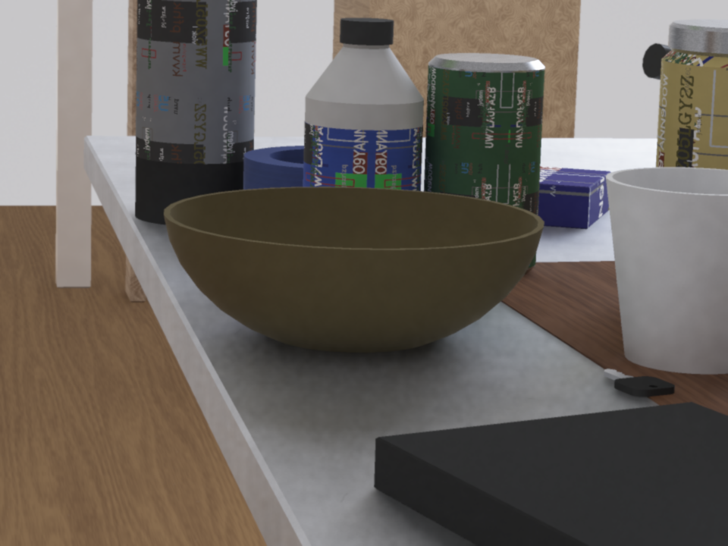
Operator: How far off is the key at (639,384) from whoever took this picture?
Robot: 37.9 in.
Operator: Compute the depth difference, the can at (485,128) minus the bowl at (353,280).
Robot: 8.8 in.
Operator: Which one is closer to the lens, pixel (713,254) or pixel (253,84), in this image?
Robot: Pixel (713,254).
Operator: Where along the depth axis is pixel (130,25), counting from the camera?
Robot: 170.3 in.
